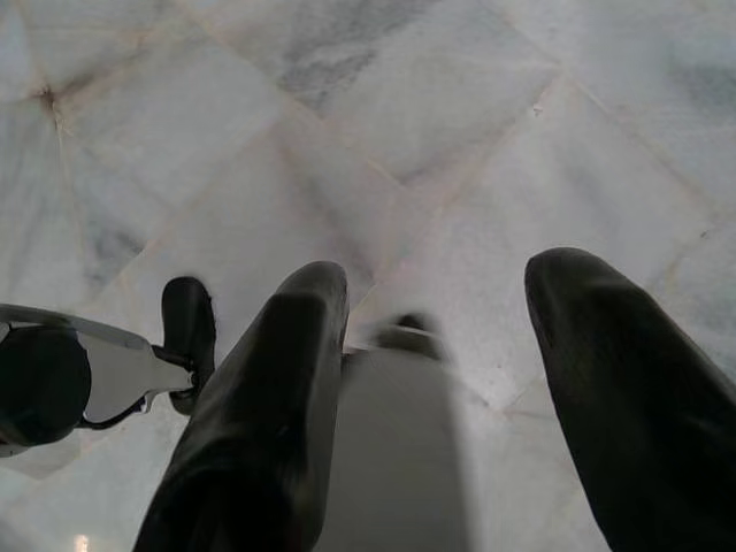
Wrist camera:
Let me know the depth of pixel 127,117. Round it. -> 66 centimeters
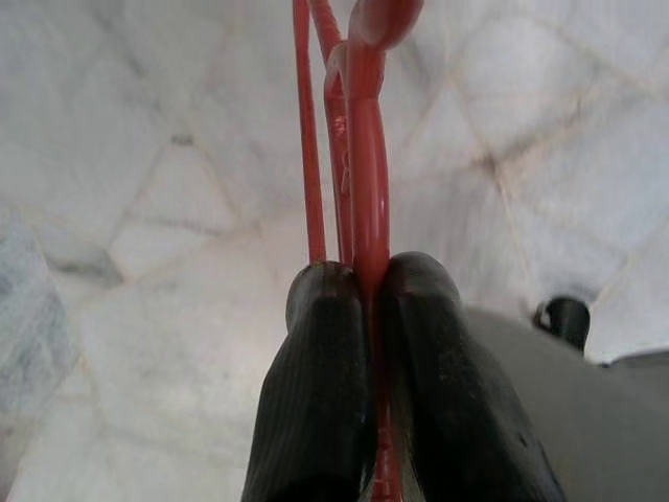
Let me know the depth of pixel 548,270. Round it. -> 63 centimeters
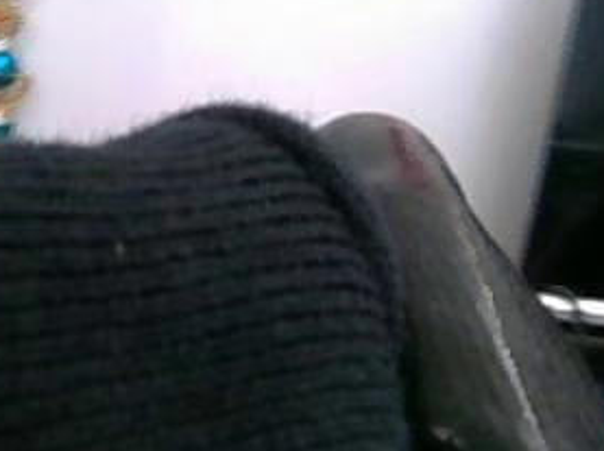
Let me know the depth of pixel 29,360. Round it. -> 7 centimeters
